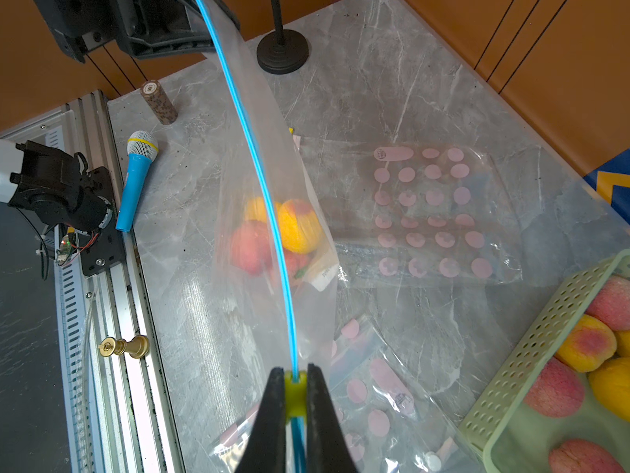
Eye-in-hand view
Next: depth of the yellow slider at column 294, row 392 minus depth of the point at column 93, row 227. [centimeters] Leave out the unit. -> -34.7
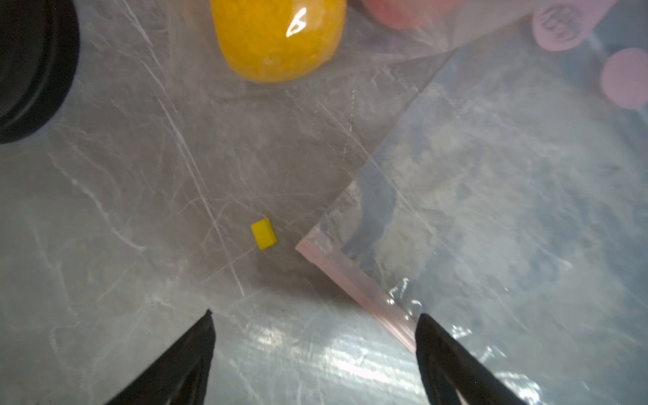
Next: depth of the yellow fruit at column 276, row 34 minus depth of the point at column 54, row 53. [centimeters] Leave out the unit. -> -4.2
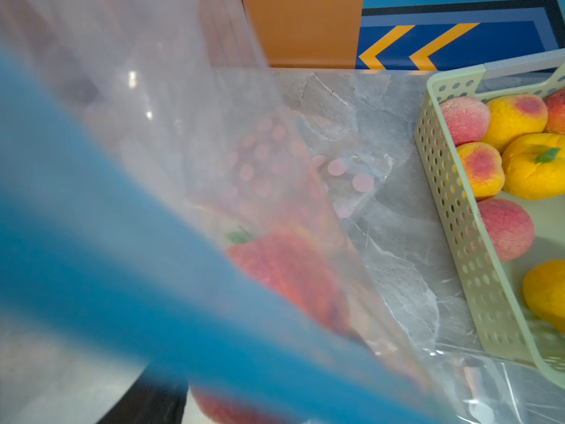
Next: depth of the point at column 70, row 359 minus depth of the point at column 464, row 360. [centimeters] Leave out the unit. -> 5.8
